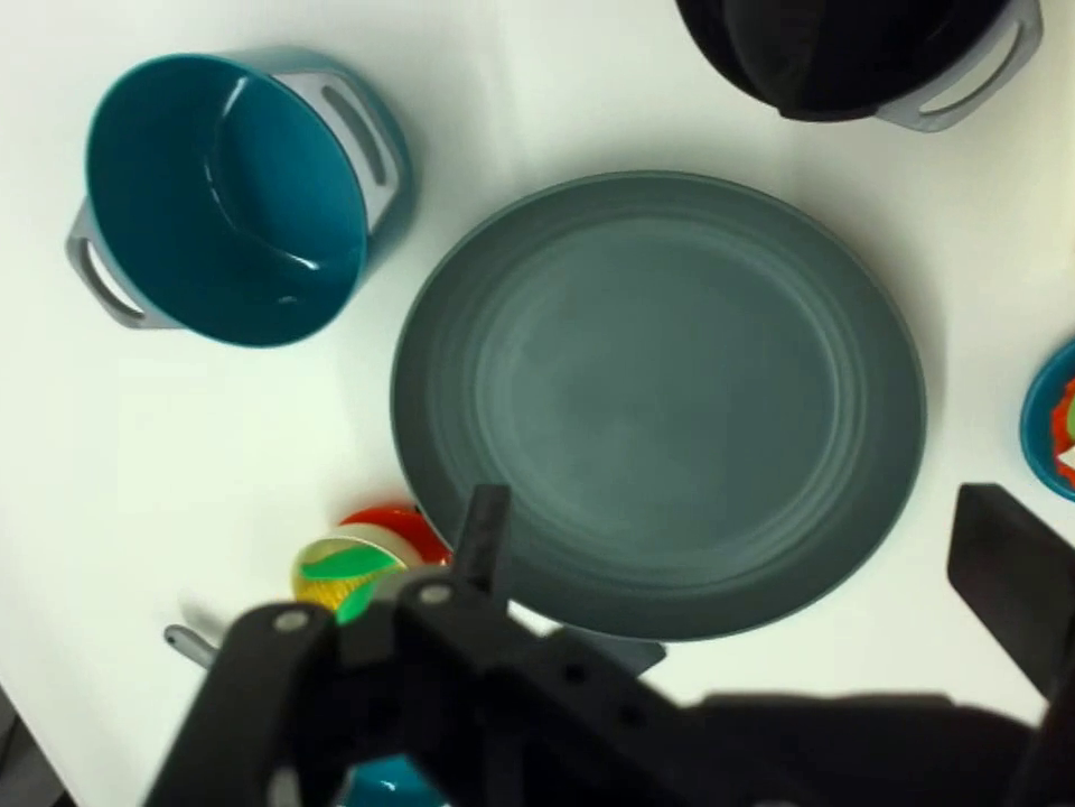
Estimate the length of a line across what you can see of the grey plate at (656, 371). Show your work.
True span ≈ 25.1 cm
Opposite edges: (469, 233), (850, 575)
Span in pixels = sqrt((850 - 469)^2 + (575 - 233)^2) = 512 px
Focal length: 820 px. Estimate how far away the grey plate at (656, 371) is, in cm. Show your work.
Distance from the camera = focal length * true span / span in pixels = 820 * 25.1 / 512 = 40.2 cm
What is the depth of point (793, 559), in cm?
43.1
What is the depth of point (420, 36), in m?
0.361
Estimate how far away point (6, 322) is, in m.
0.465
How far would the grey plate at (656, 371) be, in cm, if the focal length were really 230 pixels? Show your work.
Distance from the camera = focal length * true span / span in pixels = 230 * 25.1 / 512 = 11.3 cm
